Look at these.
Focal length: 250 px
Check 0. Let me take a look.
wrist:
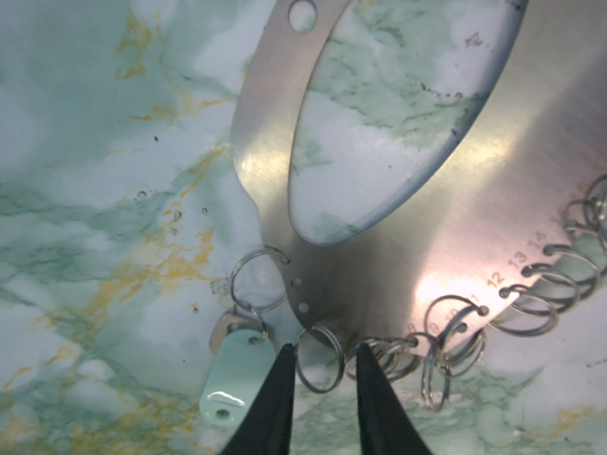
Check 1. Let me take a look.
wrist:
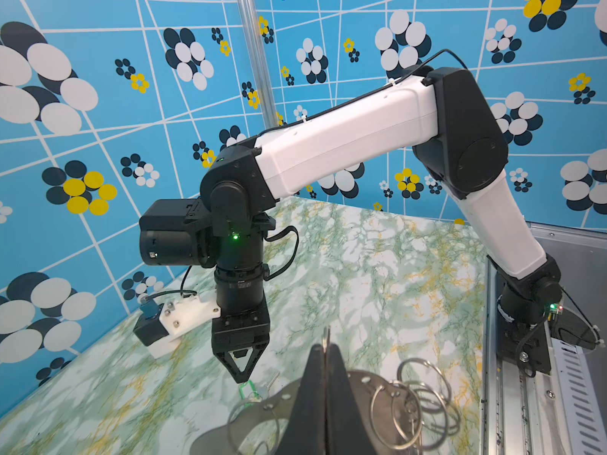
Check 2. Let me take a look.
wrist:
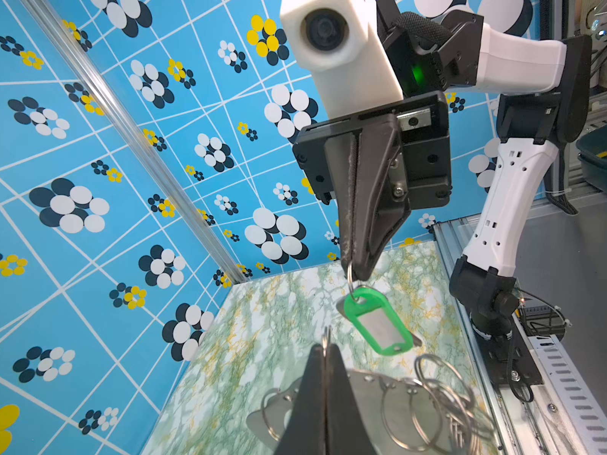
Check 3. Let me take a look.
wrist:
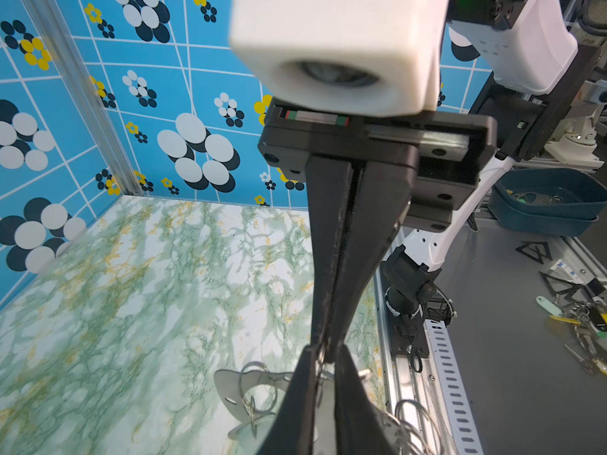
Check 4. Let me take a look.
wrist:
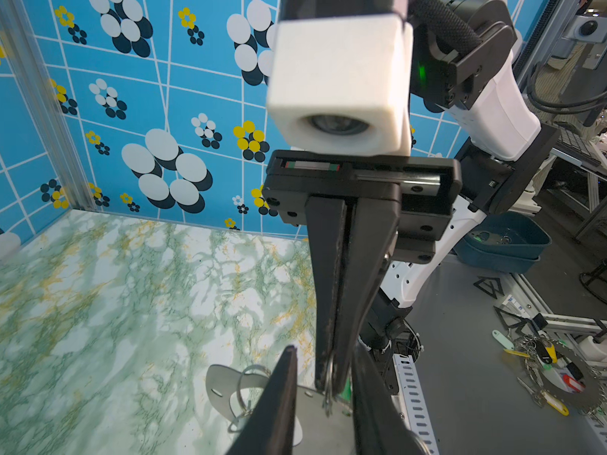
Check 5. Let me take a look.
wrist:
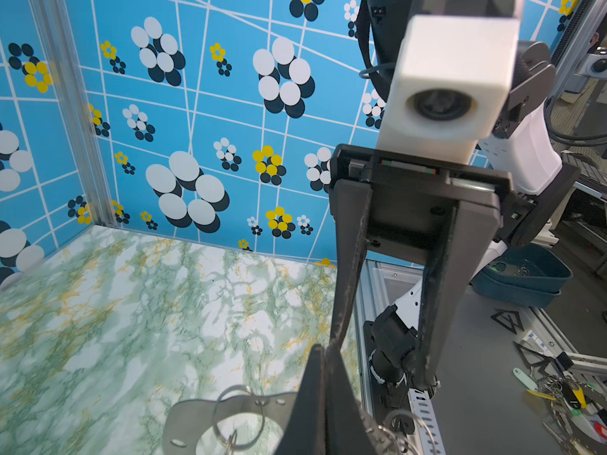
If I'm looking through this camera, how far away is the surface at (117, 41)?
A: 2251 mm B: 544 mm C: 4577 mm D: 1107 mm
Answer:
B
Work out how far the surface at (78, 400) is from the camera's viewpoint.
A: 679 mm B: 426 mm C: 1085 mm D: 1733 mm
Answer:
B
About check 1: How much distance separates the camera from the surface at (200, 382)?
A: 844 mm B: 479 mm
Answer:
B
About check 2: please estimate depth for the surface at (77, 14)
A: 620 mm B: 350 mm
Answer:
A
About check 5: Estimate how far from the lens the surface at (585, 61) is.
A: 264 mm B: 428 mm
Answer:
B
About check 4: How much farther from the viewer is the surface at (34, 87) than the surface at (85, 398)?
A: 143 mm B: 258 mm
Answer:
A
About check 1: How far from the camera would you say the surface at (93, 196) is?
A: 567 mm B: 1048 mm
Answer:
A
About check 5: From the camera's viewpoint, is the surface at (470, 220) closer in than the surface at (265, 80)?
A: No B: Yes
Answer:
B
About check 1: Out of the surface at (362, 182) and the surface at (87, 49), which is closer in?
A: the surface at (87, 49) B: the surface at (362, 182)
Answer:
A
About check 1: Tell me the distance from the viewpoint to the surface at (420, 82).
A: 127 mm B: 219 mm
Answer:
B
